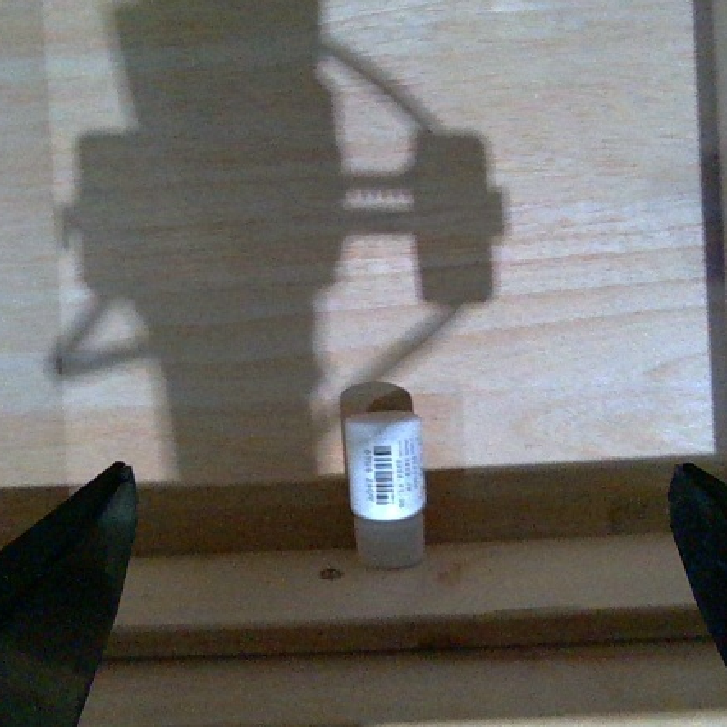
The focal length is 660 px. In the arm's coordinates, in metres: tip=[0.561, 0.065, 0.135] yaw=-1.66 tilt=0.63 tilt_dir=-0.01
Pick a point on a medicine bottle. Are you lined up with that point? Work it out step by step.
Medicine bottle: pixel (386, 491)
Where the gripper would land if it went straight down: (386, 443)
Gap right in the picture ~ 0.000 m
Gap up in the picture ~ -0.018 m
Picture right, in the arm's axes = (cos(yaw), sin(yaw)) = (cos(-1.66), sin(-1.66)) = (-0.089, -0.996)
Picture up, in the arm's axes = (-sin(yaw), cos(yaw)) = (0.996, -0.089)
Move = gap right * picture right + gap up * picture up = 0.000 * (-0.089, -0.996) + (-0.018) * (0.996, -0.089) = (-0.018, 0.002) m
Target = tip + move = (0.561, 0.065) + (-0.018, 0.002) = (0.543, 0.067) m
Distance to move = sqrt((-0.018)**2 + 0.002**2) = 0.018 m
Lined up (within 0.02 m)? 0.018 < 0.02, so yes
